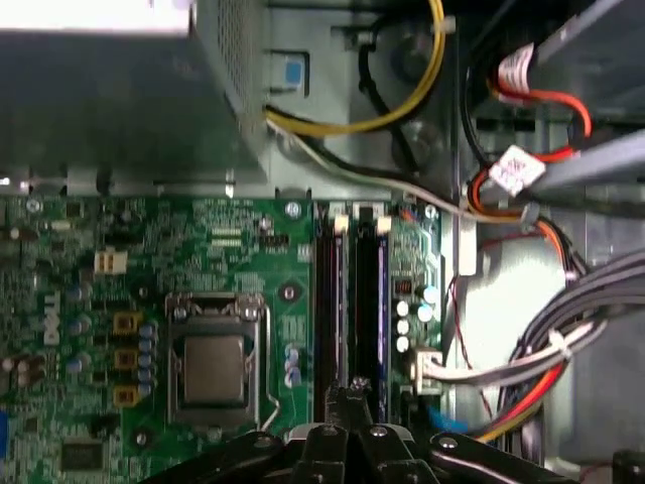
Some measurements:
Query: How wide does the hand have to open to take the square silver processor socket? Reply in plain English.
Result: Looks like 0.030 metres.
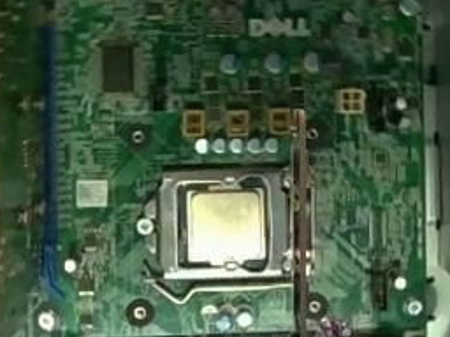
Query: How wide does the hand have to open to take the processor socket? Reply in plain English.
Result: Looks like 0.055 metres.
